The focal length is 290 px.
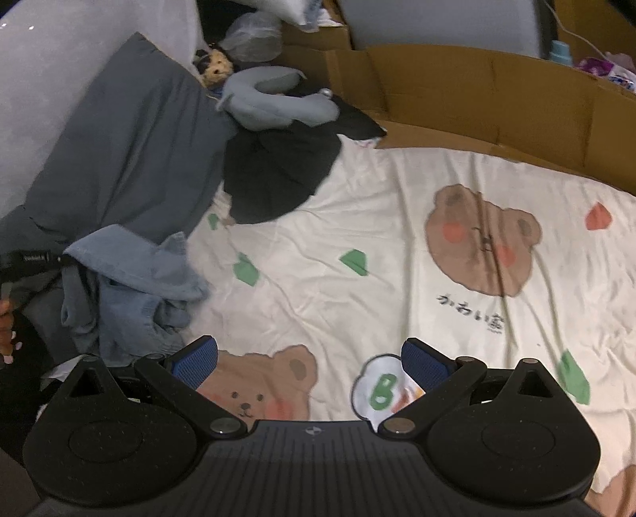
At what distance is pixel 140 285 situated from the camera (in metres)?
0.44

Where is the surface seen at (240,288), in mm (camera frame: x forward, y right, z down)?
(537, -145, 55)

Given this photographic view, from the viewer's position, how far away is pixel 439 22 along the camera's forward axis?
438 millimetres

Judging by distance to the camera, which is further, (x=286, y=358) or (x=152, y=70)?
(x=152, y=70)

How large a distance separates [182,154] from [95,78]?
0.32 meters

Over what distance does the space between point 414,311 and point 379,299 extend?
0.06 metres

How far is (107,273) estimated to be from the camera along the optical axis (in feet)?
1.36

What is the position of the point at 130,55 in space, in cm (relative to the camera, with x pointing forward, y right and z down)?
(49.4, -47.3, -51.0)

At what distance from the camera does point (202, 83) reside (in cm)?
67.2

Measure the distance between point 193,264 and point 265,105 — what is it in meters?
0.41

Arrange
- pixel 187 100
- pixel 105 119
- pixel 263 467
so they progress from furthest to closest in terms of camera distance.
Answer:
pixel 187 100 > pixel 105 119 > pixel 263 467

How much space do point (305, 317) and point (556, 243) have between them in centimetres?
43.2

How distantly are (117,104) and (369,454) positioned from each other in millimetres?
731

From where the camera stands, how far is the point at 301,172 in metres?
0.61

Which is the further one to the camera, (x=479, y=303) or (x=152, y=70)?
(x=152, y=70)

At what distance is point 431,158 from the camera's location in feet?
1.93

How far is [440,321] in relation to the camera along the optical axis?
377 mm

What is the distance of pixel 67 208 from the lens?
468 mm

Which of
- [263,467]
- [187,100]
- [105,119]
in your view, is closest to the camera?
[263,467]

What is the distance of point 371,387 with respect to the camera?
1.152 feet

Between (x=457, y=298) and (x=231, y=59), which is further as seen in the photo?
(x=231, y=59)

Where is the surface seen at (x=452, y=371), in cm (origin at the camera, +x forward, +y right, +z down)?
(8.4, 4.3, 3.6)

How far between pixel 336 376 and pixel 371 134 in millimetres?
608
